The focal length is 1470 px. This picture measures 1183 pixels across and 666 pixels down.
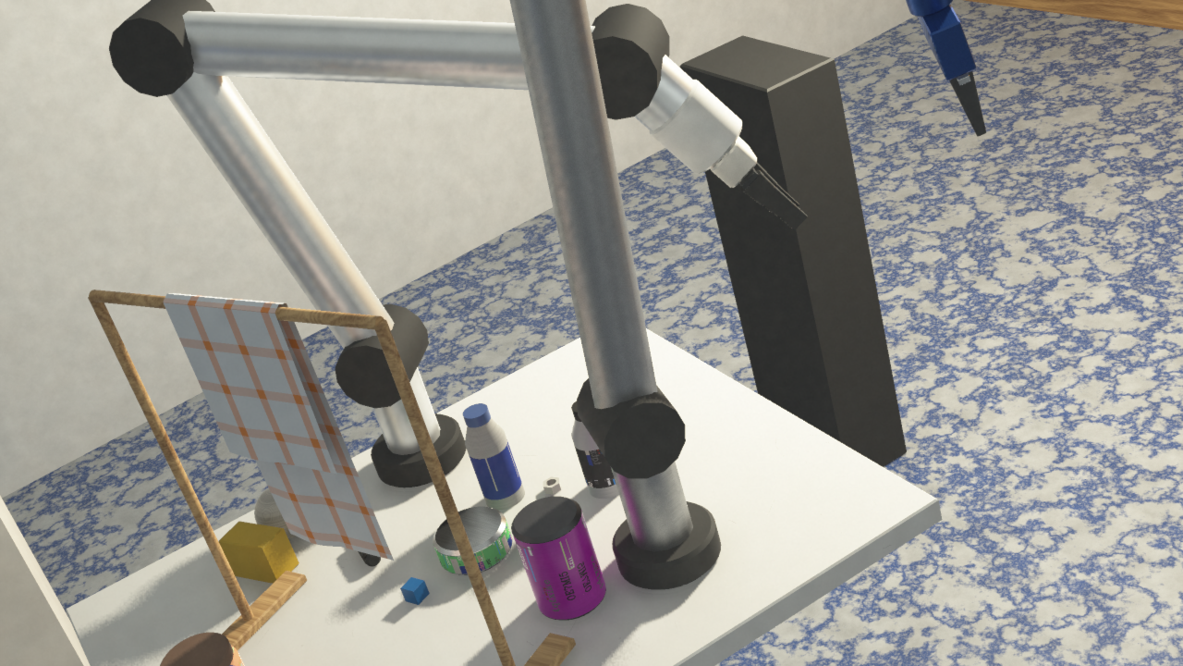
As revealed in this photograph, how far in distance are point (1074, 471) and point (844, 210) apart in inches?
28.08

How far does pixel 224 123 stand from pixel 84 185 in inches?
97.13

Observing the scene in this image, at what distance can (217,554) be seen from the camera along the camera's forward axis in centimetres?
158.8

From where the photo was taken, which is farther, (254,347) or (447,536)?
(447,536)

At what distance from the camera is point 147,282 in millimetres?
4057

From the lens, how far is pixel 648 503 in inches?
58.49

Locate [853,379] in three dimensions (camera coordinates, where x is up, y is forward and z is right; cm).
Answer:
(-9.5, 299.3, 53.3)

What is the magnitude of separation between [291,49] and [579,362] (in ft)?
2.023

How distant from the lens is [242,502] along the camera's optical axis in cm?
366.1

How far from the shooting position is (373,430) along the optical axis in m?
3.802

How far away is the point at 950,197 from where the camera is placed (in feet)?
13.432

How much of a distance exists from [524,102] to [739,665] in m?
2.326

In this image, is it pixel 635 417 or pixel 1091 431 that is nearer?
pixel 635 417

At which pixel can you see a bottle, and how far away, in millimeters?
[492,459], 1679 millimeters

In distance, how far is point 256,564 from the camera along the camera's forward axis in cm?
169.6

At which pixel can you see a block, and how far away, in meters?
(258, 551), 1.679 meters

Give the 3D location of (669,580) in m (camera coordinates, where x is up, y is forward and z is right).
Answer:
(-0.253, 1.504, 0.080)

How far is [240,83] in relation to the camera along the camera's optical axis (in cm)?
404.5
